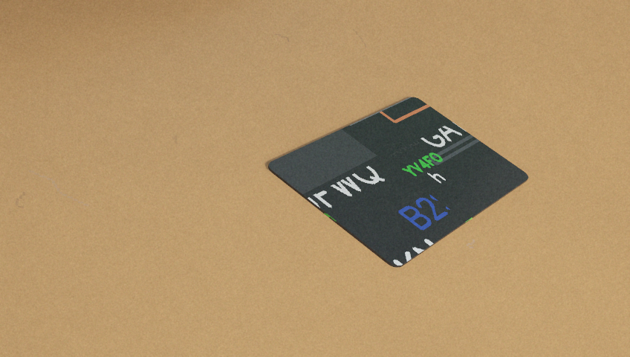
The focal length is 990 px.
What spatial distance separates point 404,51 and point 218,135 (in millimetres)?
113

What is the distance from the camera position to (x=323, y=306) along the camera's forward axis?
10.51 inches

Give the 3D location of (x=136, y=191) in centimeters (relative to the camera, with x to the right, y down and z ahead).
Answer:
(-5.1, 0.4, 28.1)

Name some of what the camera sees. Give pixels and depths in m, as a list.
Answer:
- card [400, 178]: 0.324 m

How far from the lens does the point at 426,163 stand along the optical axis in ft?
1.104

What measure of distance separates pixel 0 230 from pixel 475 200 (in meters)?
0.153

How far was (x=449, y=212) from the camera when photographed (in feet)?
1.042

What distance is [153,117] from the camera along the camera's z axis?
31.1 centimetres

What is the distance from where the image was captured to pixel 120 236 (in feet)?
0.869

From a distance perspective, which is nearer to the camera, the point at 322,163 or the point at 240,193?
the point at 240,193

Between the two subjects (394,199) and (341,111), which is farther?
(341,111)

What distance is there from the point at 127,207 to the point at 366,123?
103 millimetres

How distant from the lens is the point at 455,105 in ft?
1.232

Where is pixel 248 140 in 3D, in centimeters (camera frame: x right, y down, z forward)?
(-2.1, -1.2, 31.7)

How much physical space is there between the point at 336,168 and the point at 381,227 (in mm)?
29

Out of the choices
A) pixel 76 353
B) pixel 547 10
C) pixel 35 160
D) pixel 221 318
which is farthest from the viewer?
pixel 547 10

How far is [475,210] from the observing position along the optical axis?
1.059 feet

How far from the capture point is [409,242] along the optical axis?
29.9 centimetres
